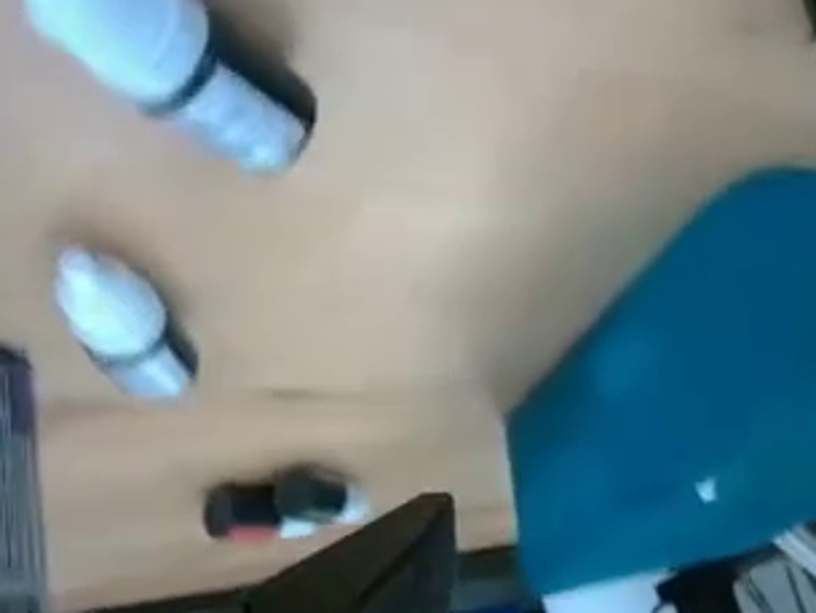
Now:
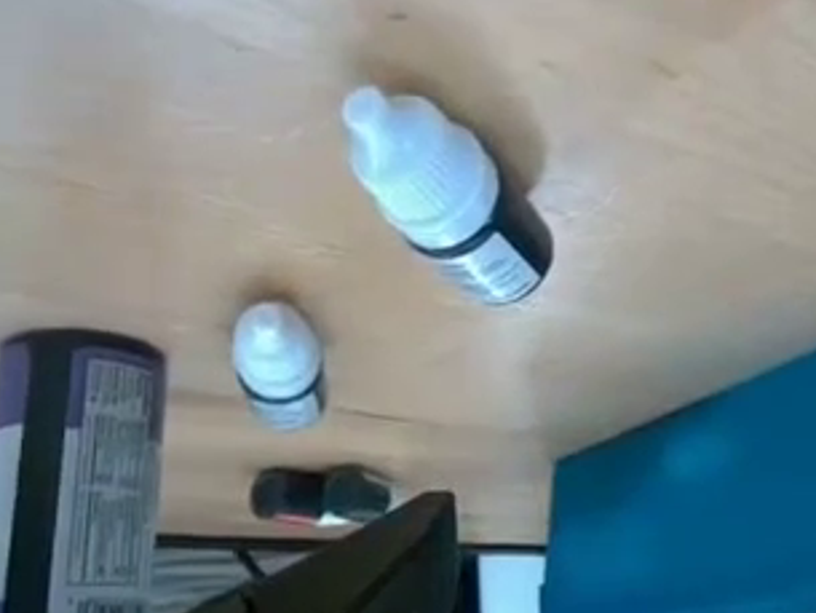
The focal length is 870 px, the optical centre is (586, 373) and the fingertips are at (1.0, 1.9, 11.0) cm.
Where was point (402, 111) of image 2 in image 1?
out of view
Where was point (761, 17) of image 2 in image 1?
out of view
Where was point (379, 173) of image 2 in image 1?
[56, 15]
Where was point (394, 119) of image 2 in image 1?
out of view
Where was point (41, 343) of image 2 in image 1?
out of view
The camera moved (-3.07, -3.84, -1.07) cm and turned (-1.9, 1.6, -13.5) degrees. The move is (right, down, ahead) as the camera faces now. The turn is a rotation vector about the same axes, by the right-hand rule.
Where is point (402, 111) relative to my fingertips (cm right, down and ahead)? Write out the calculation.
Same point in image 1: out of view, so can't triangulate
Depth ~ 11.6 cm
Right of the camera = (x - centre x) * depth / focal length = (402 - 586) * 11.6 / 870 = -2.5 cm
Down from the camera = (y - centre y) * depth / focal length = (111 - 373) * 11.6 / 870 = -3.5 cm
From the fingertips = (right, down, depth) - fingertips = (-2.5, -3.5, 11.6) - (1.0, 1.9, 11.0) = (-3.5, -5.4, 0.6) cm
Would the fingertips close on that exact spot? no
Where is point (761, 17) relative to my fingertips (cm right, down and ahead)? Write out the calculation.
Same point in image 1: out of view, so can't triangulate
Depth ~ 11.9 cm
Right of the camera = (x - centre x) * depth / focal length = (761 - 586) * 11.9 / 870 = 2.4 cm
Down from the camera = (y - centre y) * depth / focal length = (17 - 373) * 11.9 / 870 = -4.9 cm
From the fingertips = (right, down, depth) - fingertips = (2.4, -4.9, 11.9) - (1.0, 1.9, 11.0) = (1.4, -6.8, 0.9) cm
Would the fingertips close on that exact spot? no
